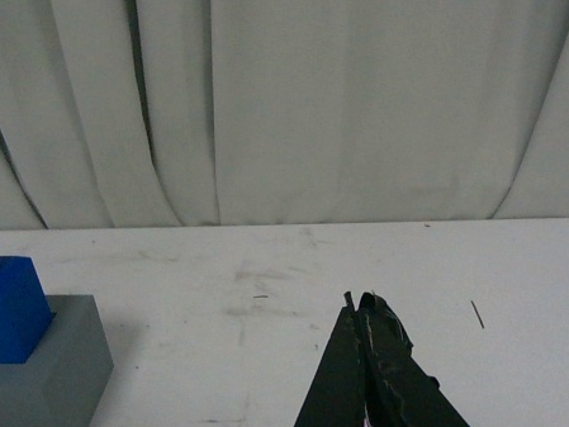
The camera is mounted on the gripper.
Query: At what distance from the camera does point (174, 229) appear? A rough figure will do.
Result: The depth is 0.62 metres.
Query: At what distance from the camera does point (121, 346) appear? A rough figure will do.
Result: The depth is 0.46 metres.
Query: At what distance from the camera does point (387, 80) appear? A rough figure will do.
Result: The depth is 0.50 metres.
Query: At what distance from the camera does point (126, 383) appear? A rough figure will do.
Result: The depth is 0.42 metres.
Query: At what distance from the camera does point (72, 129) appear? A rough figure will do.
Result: The depth is 0.53 metres.
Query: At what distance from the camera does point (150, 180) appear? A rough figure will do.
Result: The depth is 0.56 metres.
